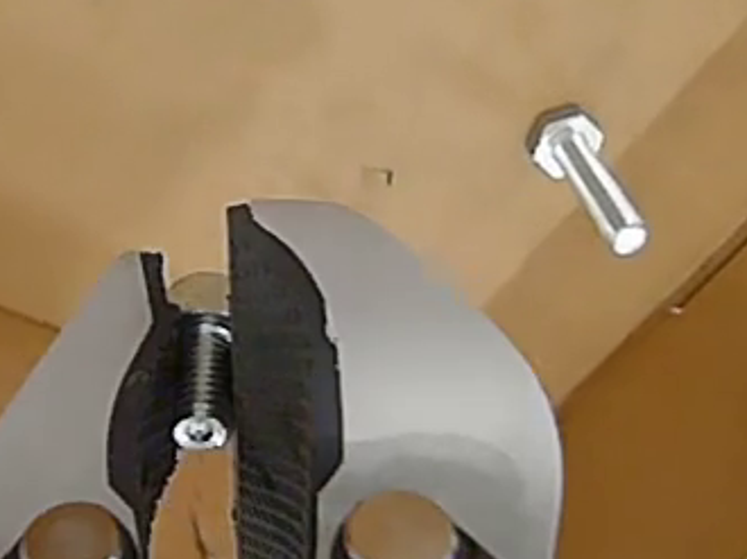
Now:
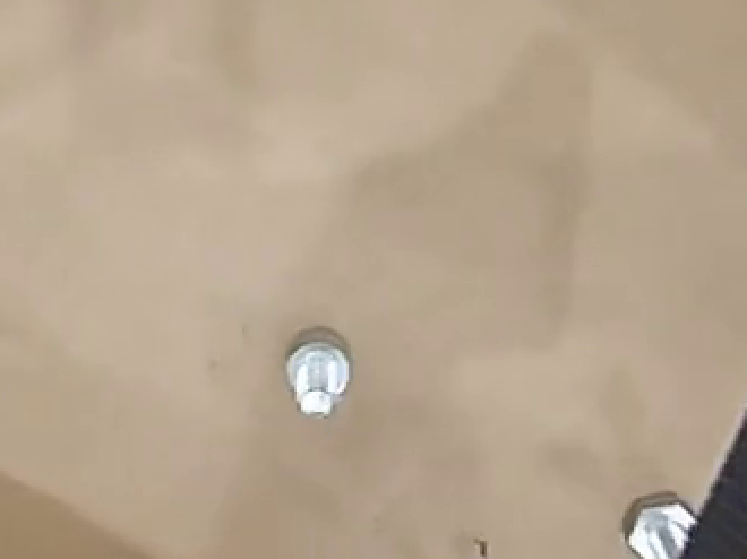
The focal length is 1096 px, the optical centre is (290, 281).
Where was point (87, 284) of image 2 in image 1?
out of view
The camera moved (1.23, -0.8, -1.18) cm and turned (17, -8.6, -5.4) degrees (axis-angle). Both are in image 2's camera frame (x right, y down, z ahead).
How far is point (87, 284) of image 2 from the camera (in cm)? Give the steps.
In image 1: out of view, so can't triangulate
Estimated depth: about 21.5 cm
